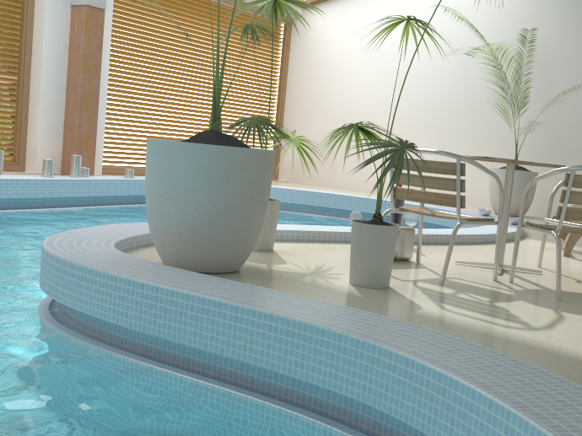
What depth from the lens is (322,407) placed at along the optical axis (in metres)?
2.67

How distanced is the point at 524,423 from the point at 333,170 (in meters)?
11.6

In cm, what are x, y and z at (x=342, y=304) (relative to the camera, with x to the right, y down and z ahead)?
(23, 38, 333)

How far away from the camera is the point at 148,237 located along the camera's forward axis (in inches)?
178

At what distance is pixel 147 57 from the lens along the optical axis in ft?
37.6

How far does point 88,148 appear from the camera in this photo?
9878 mm

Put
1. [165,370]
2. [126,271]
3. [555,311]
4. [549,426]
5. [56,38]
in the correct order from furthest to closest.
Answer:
[56,38] > [555,311] > [126,271] > [165,370] > [549,426]

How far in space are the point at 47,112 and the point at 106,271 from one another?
7.07 metres

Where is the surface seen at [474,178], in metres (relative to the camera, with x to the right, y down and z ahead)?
(2.91, -0.63, 11.75)

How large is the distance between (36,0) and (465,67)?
20.9 feet

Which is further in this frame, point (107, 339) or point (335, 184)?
point (335, 184)

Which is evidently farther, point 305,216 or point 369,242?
point 305,216

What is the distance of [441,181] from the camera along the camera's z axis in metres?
4.21

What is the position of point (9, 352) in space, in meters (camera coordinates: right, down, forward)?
(-1.13, 0.54, 3.06)

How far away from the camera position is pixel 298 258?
4.57 meters

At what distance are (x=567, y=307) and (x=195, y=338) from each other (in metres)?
1.97

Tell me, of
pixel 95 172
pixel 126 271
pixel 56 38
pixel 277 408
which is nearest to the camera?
pixel 277 408

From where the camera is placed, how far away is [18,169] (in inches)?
381

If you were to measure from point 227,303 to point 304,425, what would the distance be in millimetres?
546

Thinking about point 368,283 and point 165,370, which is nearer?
point 165,370

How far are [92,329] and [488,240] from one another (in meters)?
4.06

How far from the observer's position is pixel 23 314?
12.0 ft

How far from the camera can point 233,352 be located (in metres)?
2.78
